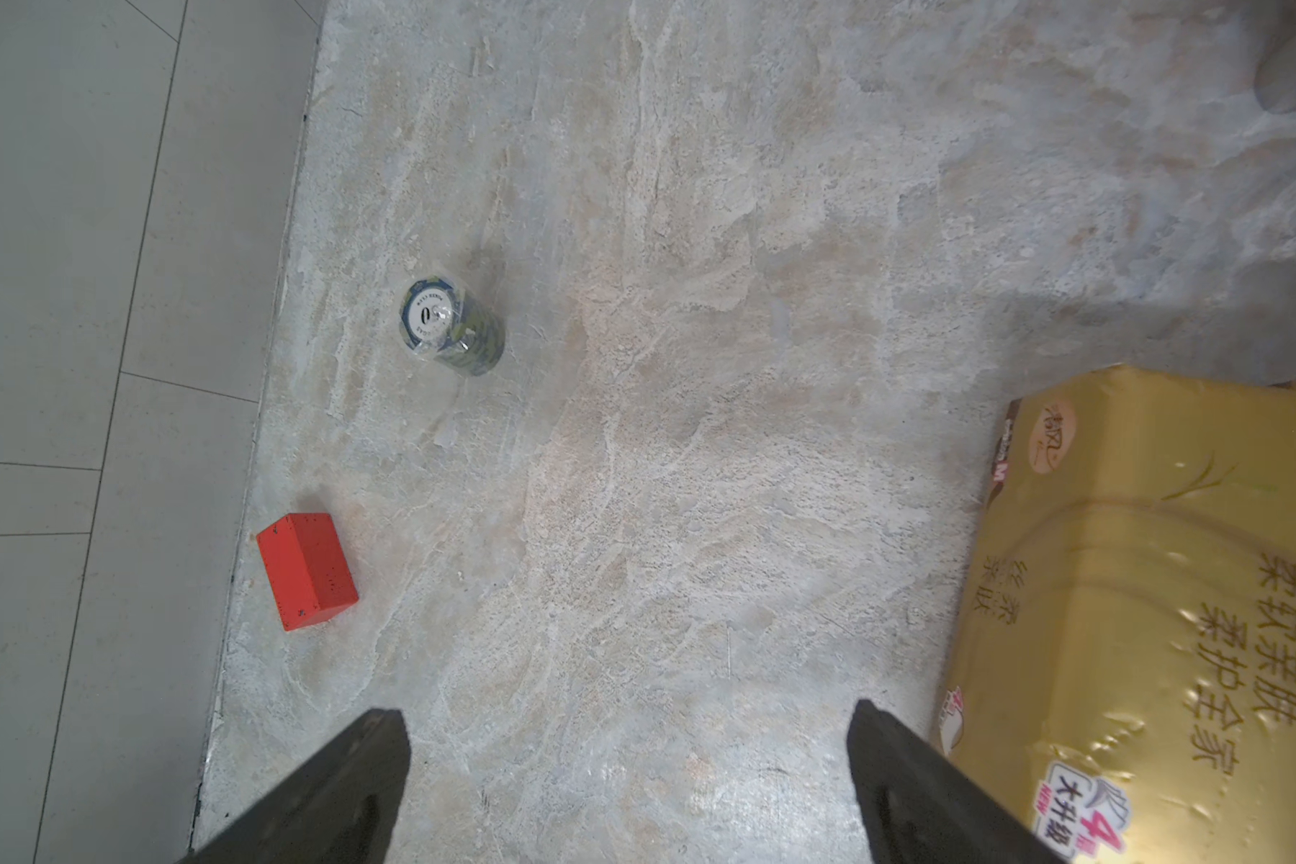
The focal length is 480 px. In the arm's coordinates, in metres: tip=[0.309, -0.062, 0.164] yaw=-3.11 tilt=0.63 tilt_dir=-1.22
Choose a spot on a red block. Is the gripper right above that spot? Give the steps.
Red block: pixel (306, 570)
Spot straight below the gripper: (699, 596)
Offset right in the picture ≈ -0.219 m
Offset up in the picture ≈ 0.010 m
Picture right, in the arm's axes = (cos(yaw), sin(yaw)) = (cos(-3.11), sin(-3.11)) = (-1.000, -0.032)
Picture up, in the arm's axes = (-sin(yaw), cos(yaw)) = (0.032, -1.000)
Move = offset right · picture right + offset up · picture up = -0.219 · (-1.000, -0.032) + 0.010 · (0.032, -1.000) = (0.219, -0.003) m
Goal = tip + move = (0.309, -0.062) + (0.219, -0.003) = (0.528, -0.065) m
Length of the move = √(0.219² + (-0.003)²) = 0.219 m
Lined up (within 0.02 m)? 0.219 ≥ 0.02, so no
